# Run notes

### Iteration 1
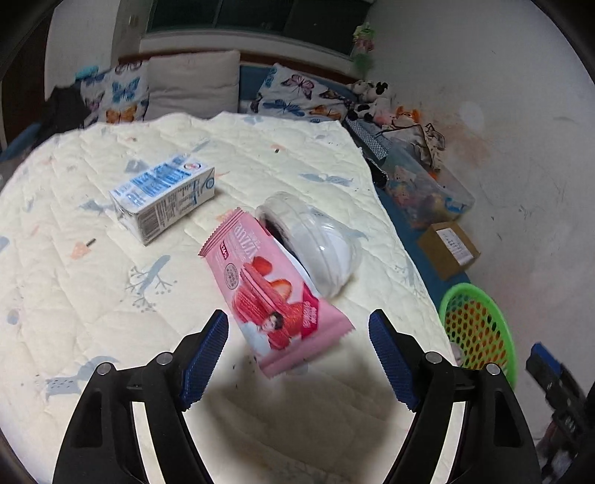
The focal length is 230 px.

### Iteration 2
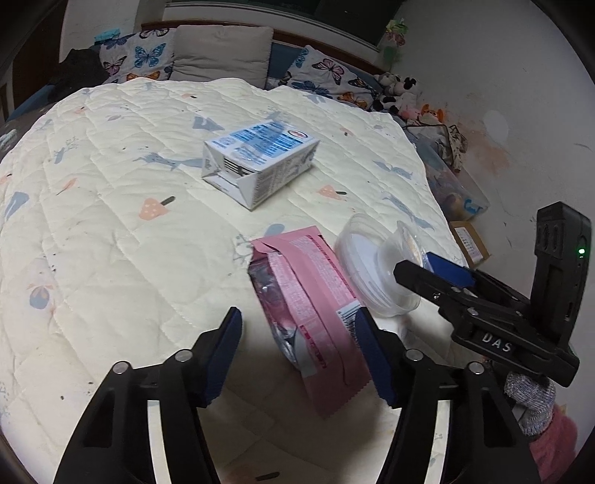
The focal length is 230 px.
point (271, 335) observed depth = 5.7 inches.
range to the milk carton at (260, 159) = 6.6 inches.
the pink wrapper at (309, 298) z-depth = 5.4 inches.
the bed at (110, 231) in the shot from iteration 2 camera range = 5.4 inches.
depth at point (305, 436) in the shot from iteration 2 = 4.4 inches.
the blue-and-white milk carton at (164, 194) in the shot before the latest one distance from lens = 7.2 inches.
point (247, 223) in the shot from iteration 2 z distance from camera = 7.3 inches.
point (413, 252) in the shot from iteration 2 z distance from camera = 6.7 inches.
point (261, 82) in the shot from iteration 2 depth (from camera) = 43.0 inches.
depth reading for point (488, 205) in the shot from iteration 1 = 29.2 inches.
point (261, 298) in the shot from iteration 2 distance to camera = 5.9 inches.
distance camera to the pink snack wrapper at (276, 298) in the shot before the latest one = 5.8 inches.
